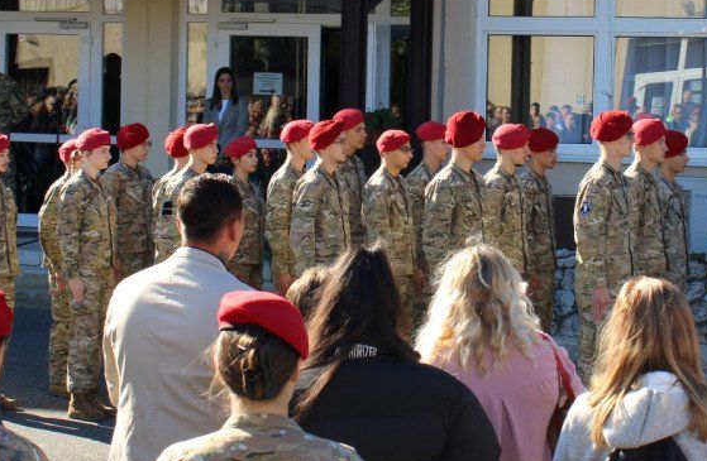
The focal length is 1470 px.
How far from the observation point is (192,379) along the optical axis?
179 inches

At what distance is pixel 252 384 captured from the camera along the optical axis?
320 cm

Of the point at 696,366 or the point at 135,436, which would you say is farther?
the point at 135,436

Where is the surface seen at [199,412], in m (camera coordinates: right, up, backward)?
(-0.46, -0.55, -4.55)

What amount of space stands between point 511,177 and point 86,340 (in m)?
2.97

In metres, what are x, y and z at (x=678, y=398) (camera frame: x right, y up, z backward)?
(0.78, -0.41, -3.51)

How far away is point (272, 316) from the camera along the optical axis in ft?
10.6

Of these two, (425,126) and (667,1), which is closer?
(425,126)

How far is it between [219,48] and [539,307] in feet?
19.7

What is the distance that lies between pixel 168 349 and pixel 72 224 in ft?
18.6

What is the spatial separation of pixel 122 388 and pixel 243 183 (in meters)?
5.76

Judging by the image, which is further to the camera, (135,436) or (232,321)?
(135,436)

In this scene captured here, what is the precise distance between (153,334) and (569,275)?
850 cm

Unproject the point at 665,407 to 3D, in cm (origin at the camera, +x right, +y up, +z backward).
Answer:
(74, -42, -349)

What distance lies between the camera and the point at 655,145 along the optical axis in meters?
9.71

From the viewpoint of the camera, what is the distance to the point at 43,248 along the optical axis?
33.8 ft

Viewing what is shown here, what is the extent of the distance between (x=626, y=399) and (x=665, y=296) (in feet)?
1.06

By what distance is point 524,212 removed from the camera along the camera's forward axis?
1001 centimetres

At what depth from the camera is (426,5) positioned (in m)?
13.8

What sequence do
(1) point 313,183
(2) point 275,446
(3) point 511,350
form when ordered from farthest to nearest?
1. (1) point 313,183
2. (3) point 511,350
3. (2) point 275,446

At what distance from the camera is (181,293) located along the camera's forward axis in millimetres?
4558

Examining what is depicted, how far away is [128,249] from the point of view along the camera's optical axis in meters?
10.7

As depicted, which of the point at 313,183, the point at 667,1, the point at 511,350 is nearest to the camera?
the point at 511,350
